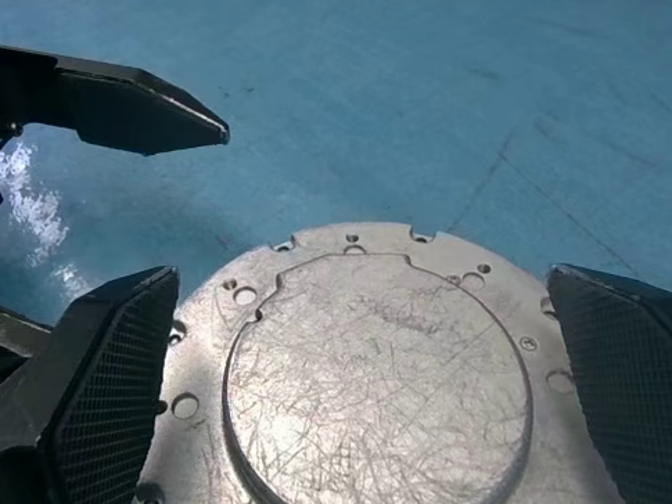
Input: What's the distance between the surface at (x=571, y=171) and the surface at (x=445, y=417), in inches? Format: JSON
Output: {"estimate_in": 5.8}
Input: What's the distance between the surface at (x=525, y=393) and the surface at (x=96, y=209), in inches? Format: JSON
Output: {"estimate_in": 6.2}
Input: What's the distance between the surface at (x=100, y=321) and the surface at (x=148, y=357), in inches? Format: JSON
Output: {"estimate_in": 0.7}
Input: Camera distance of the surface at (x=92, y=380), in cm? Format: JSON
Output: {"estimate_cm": 6.7}
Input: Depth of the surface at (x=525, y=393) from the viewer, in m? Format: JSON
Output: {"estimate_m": 0.097}
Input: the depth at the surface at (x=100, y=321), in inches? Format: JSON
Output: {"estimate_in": 2.9}
